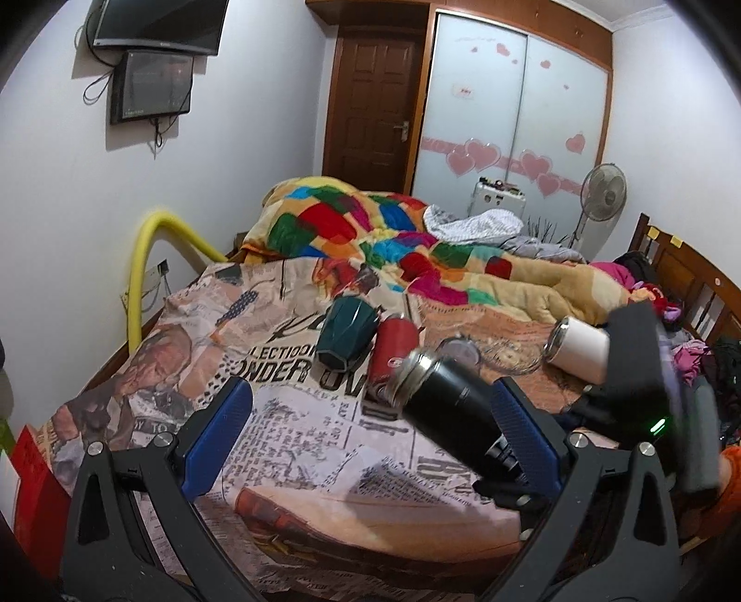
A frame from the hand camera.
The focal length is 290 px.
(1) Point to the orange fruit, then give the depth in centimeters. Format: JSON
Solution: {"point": null, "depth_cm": null}
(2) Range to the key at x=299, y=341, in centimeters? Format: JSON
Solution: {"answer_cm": null}
(3) Give me the width of the dark green cup at x=345, y=336, please. Report lengths in centimeters. Format: JSON
Solution: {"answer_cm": 6.6}
(4) Give a pixel on the white cup, and its distance along the optical axis in centimeters. Format: JSON
Solution: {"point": [581, 345], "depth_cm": 34.5}
(5) Where in the image can you see the black flask? Format: JSON
Solution: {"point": [449, 408]}
(6) Find a red flask. Give the pixel, then the depth in centimeters. Format: JSON
Solution: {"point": [394, 343], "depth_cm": 35.1}
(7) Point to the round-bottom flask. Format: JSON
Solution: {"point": null}
